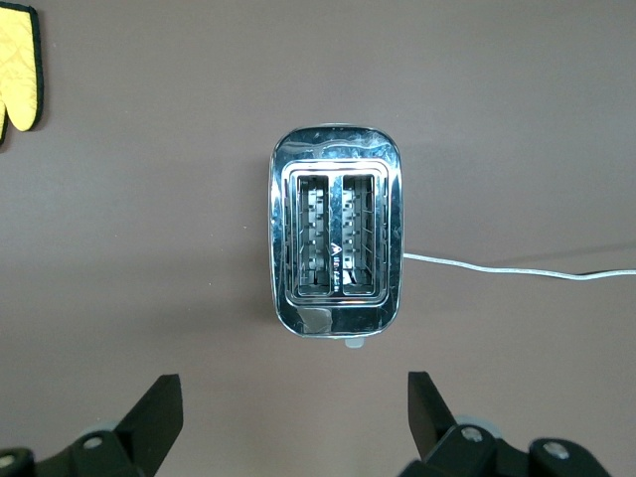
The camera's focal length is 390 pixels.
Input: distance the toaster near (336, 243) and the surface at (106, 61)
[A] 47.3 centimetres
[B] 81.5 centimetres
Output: A
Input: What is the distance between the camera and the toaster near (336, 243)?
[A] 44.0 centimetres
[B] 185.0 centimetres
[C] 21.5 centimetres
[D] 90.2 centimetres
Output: A
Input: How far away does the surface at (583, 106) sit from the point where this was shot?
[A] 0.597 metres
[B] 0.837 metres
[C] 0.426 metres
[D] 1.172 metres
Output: A
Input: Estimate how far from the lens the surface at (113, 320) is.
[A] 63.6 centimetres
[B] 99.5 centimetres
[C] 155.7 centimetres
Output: A
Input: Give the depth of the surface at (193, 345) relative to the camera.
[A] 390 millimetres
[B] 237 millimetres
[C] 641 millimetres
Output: C
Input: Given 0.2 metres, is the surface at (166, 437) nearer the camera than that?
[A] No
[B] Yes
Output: B
